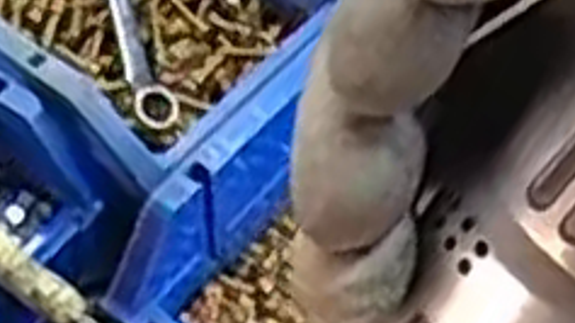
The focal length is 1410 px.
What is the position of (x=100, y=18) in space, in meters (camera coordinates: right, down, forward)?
(-0.072, -0.055, 0.552)

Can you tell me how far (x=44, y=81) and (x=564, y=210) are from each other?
0.951 feet

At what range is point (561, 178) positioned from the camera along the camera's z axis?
206 millimetres

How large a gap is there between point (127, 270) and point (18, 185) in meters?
0.071

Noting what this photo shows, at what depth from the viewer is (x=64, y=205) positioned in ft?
1.582

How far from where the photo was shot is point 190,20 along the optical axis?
0.548 meters

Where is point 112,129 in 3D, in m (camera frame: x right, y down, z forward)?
(-0.057, -0.010, 0.468)

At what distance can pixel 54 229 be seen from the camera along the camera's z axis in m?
0.481

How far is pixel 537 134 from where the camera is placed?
212 millimetres

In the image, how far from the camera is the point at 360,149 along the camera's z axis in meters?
0.210

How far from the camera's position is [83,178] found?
0.478 m

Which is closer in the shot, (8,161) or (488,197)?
(488,197)

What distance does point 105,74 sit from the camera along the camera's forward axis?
0.540 m

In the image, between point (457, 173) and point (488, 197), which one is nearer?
point (488, 197)

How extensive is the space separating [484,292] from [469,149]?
4.4 cm

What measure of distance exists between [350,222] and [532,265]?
0.028 m

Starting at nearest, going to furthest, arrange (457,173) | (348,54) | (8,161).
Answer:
1. (348,54)
2. (457,173)
3. (8,161)

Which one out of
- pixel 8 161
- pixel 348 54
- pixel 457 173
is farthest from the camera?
pixel 8 161

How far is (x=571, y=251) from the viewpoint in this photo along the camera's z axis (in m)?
0.205

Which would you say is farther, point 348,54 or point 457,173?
point 457,173

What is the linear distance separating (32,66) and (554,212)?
11.45 inches

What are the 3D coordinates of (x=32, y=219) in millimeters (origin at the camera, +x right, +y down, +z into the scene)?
(-86, 20, 490)

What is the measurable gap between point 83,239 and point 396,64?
301 millimetres
